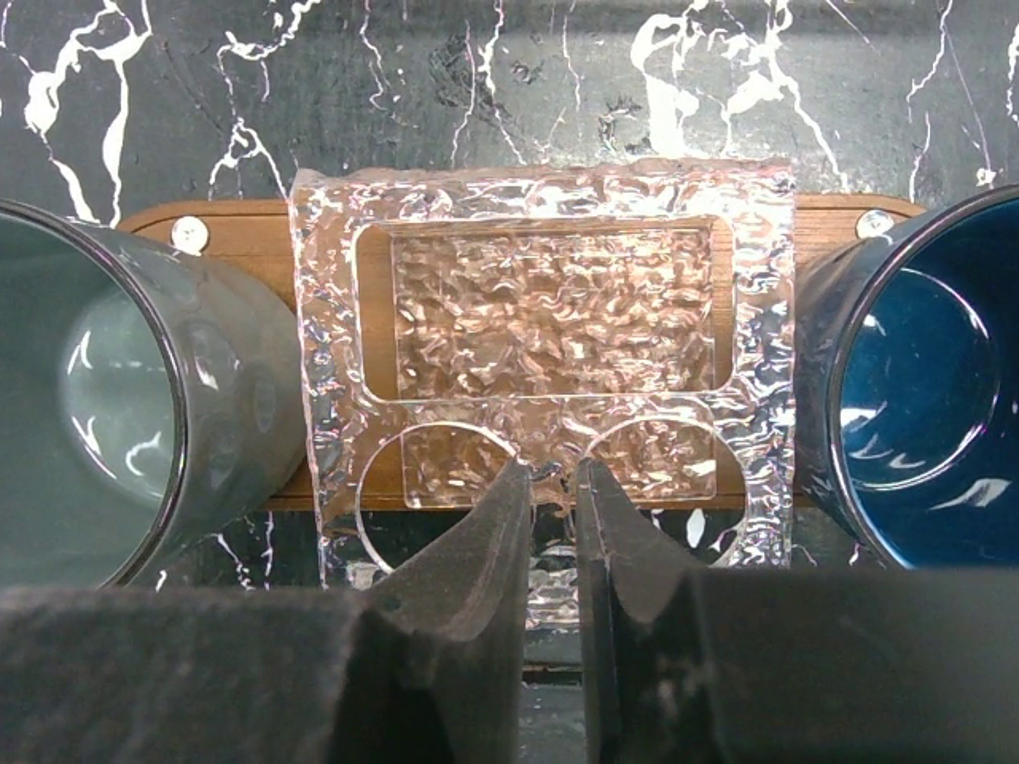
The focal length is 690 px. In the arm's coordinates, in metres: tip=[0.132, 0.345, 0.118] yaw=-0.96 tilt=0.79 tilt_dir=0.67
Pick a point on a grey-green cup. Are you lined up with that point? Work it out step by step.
Grey-green cup: pixel (97, 425)
Spot straight below the gripper: (528, 470)
Error right in the picture ≈ -0.141 m
Error up in the picture ≈ 0.000 m
Picture right, in the arm's axes = (cos(yaw), sin(yaw)) = (cos(-0.96), sin(-0.96)) = (0.574, -0.819)
Picture up, in the arm's axes = (-sin(yaw), cos(yaw)) = (0.819, 0.574)
Move = error right × picture right + error up × picture up = -0.141 × (0.574, -0.819) + 0.000 × (0.819, 0.574) = (-0.081, 0.115) m
Goal = tip + move = (0.132, 0.345) + (-0.081, 0.115) = (0.051, 0.460) m
Length of the move = √((-0.081)² + 0.115²) = 0.141 m
Lined up (within 0.02 m)? 0.141 ≥ 0.02, so no
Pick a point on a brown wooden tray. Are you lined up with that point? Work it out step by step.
Brown wooden tray: pixel (247, 223)
Spot straight below the gripper: (528, 470)
Error right in the picture ≈ -0.096 m
Error up in the picture ≈ 0.063 m
Picture right, in the arm's axes = (cos(yaw), sin(yaw)) = (cos(-0.96), sin(-0.96)) = (0.574, -0.819)
Picture up, in the arm's axes = (-sin(yaw), cos(yaw)) = (0.819, 0.574)
Move = error right × picture right + error up × picture up = -0.096 × (0.574, -0.819) + 0.063 × (0.819, 0.574) = (-0.004, 0.115) m
Goal = tip + move = (0.132, 0.345) + (-0.004, 0.115) = (0.128, 0.460) m
Length of the move = √((-0.004)² + 0.115²) = 0.115 m
Lined up (within 0.02 m)? 0.115 ≥ 0.02, so no
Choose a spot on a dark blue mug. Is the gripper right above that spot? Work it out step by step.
Dark blue mug: pixel (1016, 378)
Spot straight below the gripper: (528, 470)
Error right in the picture ≈ 0.139 m
Error up in the picture ≈ 0.015 m
Picture right, in the arm's axes = (cos(yaw), sin(yaw)) = (cos(-0.96), sin(-0.96)) = (0.574, -0.819)
Picture up, in the arm's axes = (-sin(yaw), cos(yaw)) = (0.819, 0.574)
Move = error right × picture right + error up × picture up = 0.139 × (0.574, -0.819) + 0.015 × (0.819, 0.574) = (0.092, -0.105) m
Goal = tip + move = (0.132, 0.345) + (0.092, -0.105) = (0.224, 0.240) m
Length of the move = √(0.092² + (-0.105)²) = 0.140 m
Lined up (within 0.02 m)? 0.140 ≥ 0.02, so no
